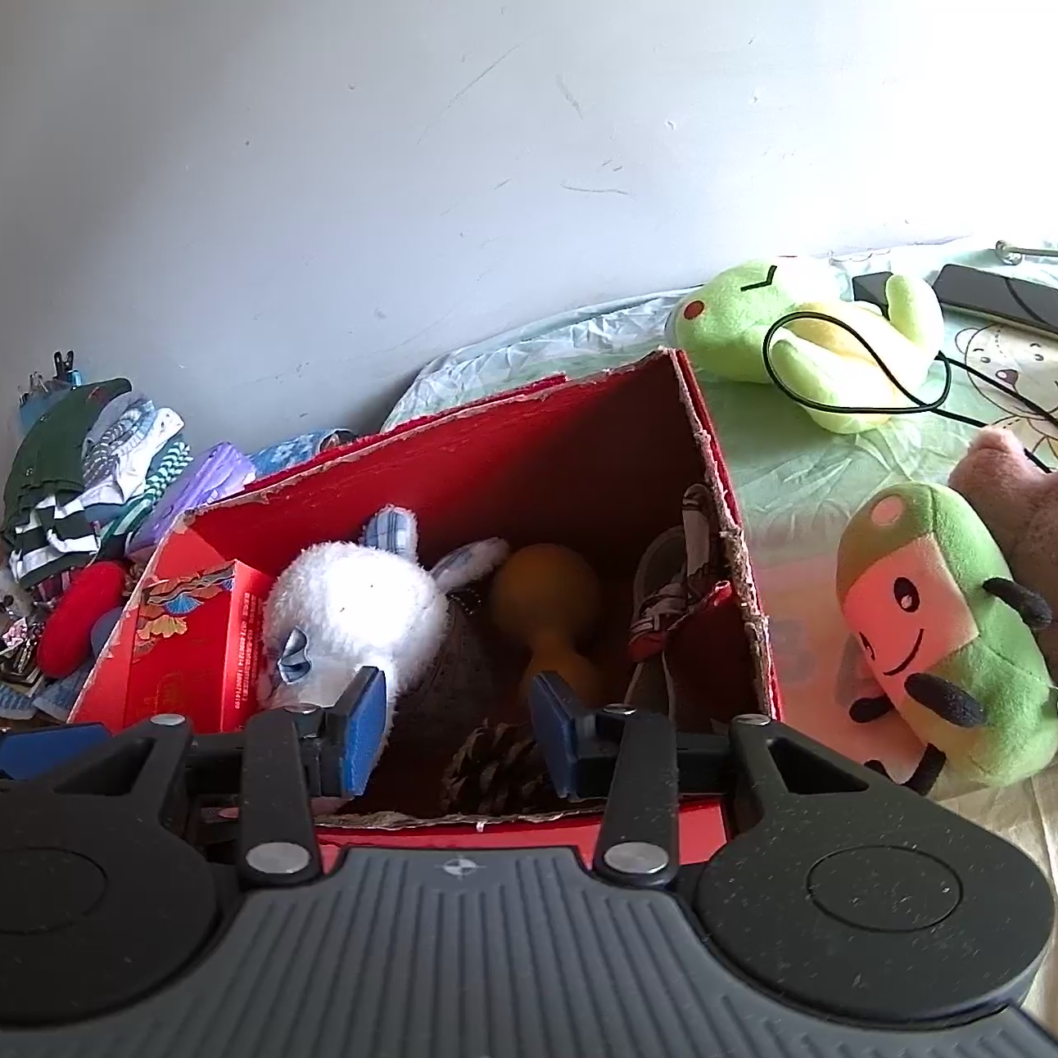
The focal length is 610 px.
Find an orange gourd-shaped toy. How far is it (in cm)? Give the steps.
Pixel: (544, 600)
Opposite edges: (498, 627), (592, 624)
Size in the image = √((592 - 498)² + (627 - 624)²) = 94 px
Physical size ≈ 4.5 cm
Depth = focal length · physical size / size in the image = 610 · 4.5 / 94 = 29.2 cm
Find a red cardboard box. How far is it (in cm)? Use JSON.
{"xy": [590, 467], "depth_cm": 28.3}
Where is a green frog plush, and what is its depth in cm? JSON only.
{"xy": [721, 323], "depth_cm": 36.0}
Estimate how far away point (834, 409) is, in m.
0.28
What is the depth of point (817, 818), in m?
0.06
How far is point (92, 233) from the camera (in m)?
0.66
